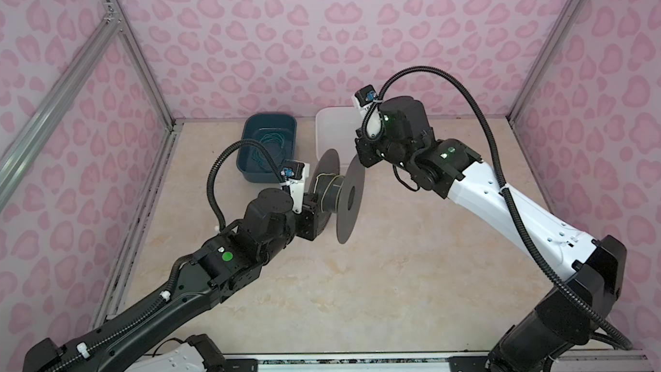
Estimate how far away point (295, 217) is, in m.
0.640
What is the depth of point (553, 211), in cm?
105.8
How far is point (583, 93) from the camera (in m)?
0.955
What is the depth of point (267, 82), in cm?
115.4
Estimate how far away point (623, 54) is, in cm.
82.7
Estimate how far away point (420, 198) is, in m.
1.046
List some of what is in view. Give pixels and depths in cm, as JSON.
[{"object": "right aluminium frame strut", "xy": [552, 50], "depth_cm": 103.5}, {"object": "green cable", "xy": [257, 157], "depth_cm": 111.0}, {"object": "dark teal plastic bin", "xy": [260, 156], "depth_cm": 109.2}]
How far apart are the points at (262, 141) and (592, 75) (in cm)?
92.3
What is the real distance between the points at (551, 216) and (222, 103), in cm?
100.7
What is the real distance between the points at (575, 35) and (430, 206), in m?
0.602
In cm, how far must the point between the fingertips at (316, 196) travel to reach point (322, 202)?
3.0
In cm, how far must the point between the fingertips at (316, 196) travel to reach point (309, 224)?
10.7
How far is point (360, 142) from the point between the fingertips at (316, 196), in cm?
15.6
